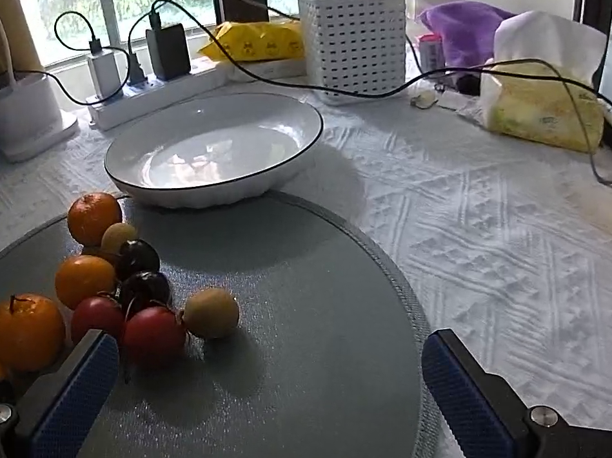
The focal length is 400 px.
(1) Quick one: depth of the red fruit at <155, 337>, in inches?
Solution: About 6.6 inches.
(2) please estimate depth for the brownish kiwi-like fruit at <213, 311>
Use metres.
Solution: Roughly 0.181 metres from the viewpoint.
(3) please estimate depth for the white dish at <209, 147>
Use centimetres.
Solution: 34.4 centimetres, roughly.
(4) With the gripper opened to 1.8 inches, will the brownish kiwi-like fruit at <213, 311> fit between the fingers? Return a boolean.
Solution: true
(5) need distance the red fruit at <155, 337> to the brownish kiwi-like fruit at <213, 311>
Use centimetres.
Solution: Around 3.0 centimetres, point to point.
